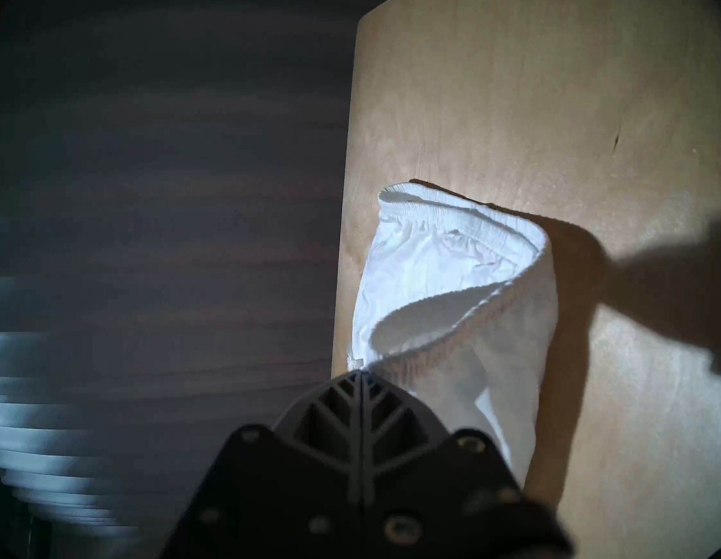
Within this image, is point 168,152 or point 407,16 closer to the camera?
point 407,16

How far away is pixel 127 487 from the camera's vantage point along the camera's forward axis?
1469mm

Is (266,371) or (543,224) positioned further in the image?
(266,371)

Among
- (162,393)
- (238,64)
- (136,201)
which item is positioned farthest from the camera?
(162,393)

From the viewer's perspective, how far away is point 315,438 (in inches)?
3.43

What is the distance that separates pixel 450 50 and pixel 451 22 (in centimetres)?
2.3

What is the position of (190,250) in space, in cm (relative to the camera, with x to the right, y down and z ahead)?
(-54.7, -9.4, 97.6)

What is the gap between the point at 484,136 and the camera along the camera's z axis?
7.62 inches

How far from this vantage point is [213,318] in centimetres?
112.4

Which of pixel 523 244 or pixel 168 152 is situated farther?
pixel 168 152

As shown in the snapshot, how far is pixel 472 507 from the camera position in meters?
0.052

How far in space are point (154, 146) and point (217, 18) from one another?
37.8 cm

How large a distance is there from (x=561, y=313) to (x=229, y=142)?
94.3 cm

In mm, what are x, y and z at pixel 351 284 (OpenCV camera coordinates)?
(-15, 8, 495)

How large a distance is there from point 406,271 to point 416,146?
112mm

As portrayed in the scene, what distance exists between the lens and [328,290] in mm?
1214

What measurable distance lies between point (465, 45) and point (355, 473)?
0.842 ft

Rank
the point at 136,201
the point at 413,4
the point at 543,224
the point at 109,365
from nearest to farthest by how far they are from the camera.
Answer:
1. the point at 543,224
2. the point at 413,4
3. the point at 136,201
4. the point at 109,365

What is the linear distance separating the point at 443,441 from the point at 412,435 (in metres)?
0.012

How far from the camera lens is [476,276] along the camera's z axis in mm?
197

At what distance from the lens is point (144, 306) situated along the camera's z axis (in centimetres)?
102.1

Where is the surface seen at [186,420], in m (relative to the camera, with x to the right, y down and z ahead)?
(-0.802, 0.648, 1.340)

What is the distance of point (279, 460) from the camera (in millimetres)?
66
